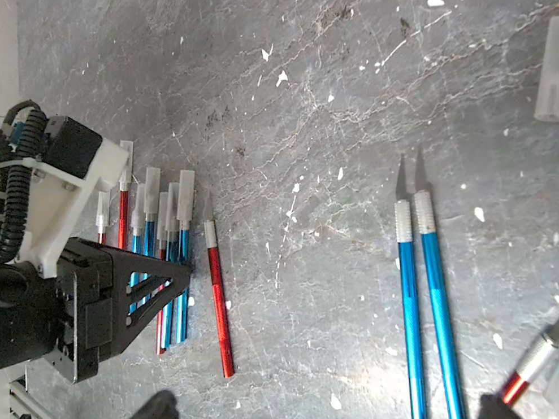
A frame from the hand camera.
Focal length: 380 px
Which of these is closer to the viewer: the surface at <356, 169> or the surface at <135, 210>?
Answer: the surface at <356, 169>
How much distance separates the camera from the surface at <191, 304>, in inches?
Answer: about 13.8 inches
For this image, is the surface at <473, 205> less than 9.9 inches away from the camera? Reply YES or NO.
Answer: YES
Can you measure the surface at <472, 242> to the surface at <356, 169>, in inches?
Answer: about 3.0 inches
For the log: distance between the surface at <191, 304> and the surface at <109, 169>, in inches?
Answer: about 5.4 inches
